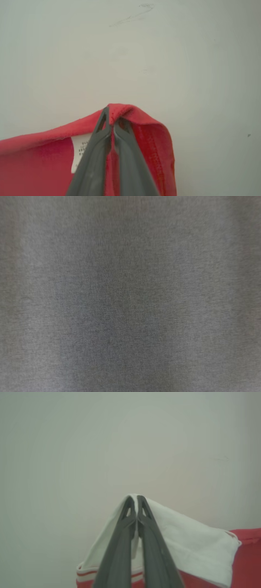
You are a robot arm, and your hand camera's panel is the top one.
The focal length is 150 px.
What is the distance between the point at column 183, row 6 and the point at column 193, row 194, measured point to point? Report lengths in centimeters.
roughly 25.1 cm
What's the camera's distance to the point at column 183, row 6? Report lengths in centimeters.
roughly 20.9 cm
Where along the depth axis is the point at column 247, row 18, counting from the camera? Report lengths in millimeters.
roughly 200 mm
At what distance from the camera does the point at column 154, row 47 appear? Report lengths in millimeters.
roughly 206 mm
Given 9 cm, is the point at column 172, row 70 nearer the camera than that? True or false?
false
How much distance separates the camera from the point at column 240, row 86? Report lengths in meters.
roughly 0.185 m
